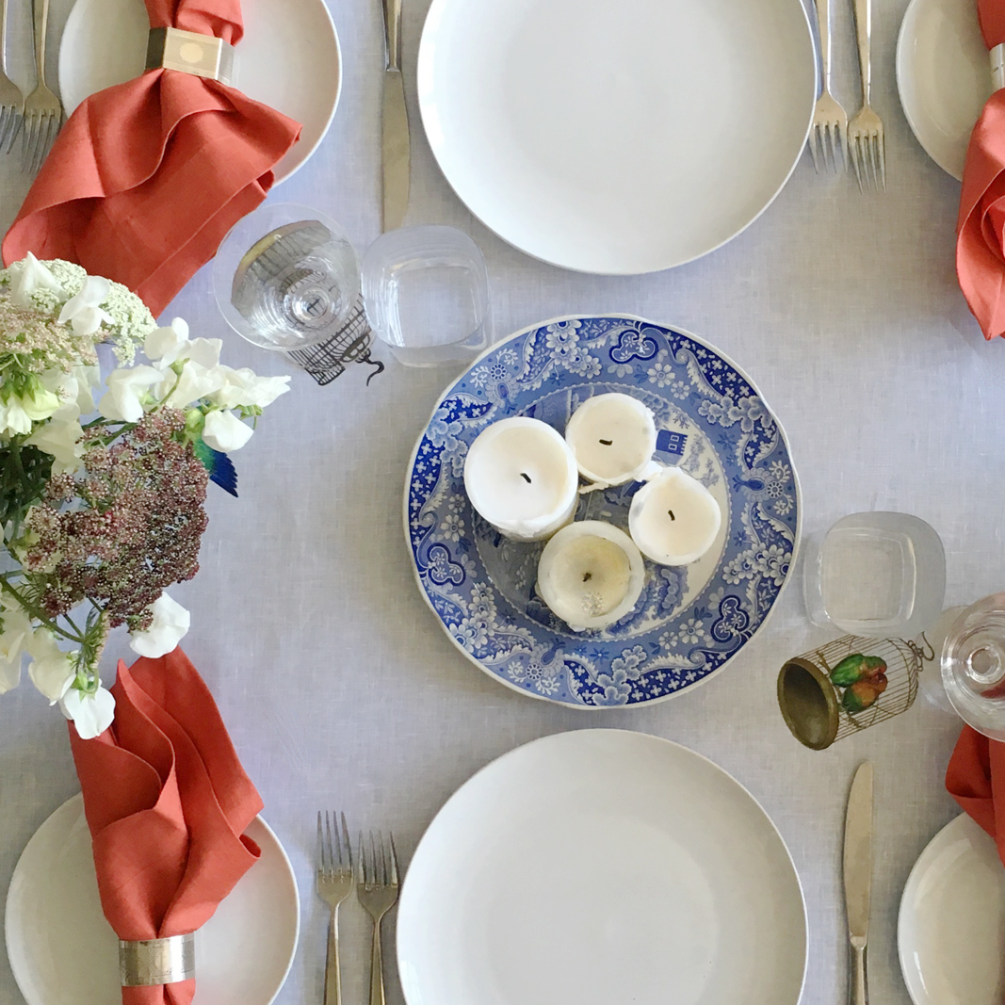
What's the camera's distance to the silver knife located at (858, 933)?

Approx. 105.0 cm.

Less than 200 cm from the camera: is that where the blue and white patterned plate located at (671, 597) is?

Yes.

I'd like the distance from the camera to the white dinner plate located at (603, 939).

Approx. 104.9 cm.

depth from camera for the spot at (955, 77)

Approx. 107.2 cm.

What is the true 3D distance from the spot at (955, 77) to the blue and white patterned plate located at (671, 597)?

Approx. 40.2 cm.

